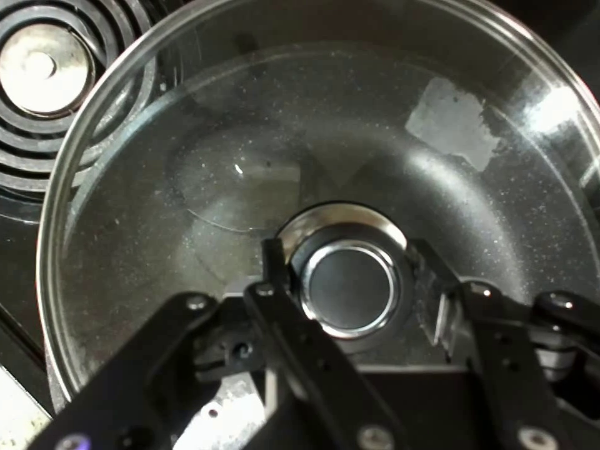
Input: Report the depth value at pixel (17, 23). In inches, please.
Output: 10.5 in.
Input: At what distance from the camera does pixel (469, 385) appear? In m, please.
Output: 0.095 m.
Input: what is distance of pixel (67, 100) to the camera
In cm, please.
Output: 26.7 cm.
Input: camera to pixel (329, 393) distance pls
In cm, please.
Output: 8.0 cm.
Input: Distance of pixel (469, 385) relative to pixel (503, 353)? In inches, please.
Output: 0.4 in.
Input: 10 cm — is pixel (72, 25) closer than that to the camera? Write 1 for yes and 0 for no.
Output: 0
